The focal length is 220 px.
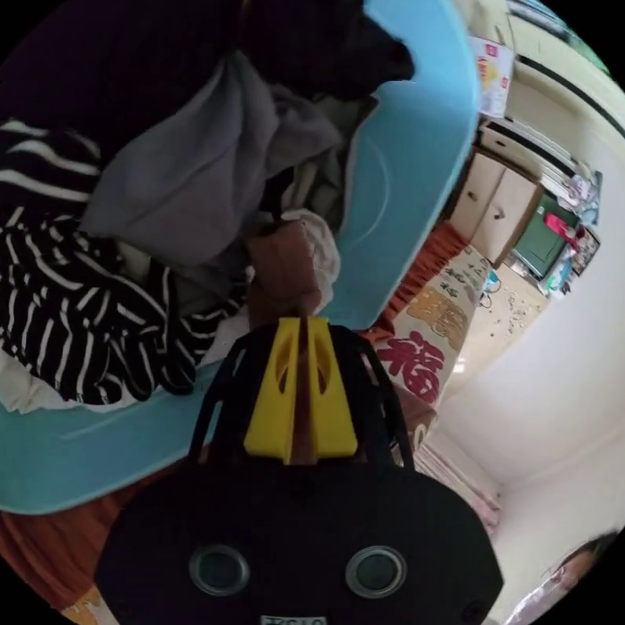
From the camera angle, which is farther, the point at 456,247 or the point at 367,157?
the point at 456,247

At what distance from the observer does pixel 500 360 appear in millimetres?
1495

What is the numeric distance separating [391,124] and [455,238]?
0.991 meters

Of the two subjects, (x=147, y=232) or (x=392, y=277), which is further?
(x=392, y=277)

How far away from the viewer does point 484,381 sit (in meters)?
1.672

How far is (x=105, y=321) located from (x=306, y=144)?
211mm

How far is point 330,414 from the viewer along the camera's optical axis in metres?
0.070

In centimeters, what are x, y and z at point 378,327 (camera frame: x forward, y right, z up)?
(39.6, 12.2, -2.8)

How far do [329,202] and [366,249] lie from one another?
8.1cm

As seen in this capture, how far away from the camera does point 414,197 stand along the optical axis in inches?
8.92

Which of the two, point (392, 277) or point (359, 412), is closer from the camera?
point (359, 412)

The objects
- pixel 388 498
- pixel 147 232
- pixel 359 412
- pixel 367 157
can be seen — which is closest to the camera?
pixel 388 498

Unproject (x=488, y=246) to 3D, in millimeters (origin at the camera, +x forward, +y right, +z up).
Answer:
(959, 974, 361)

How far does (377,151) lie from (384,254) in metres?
0.133

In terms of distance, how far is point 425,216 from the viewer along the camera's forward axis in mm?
223

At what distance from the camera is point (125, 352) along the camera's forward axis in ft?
0.475

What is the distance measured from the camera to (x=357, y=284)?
322 mm

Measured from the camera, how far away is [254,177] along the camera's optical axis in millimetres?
136

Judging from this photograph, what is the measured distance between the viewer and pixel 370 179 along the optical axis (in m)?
0.247

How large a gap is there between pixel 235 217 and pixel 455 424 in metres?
2.880

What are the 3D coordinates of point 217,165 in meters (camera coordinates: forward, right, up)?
(0.107, -0.056, 0.088)

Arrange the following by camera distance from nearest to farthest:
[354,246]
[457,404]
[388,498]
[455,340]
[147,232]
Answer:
[388,498]
[147,232]
[354,246]
[455,340]
[457,404]

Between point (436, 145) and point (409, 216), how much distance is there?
0.091 meters
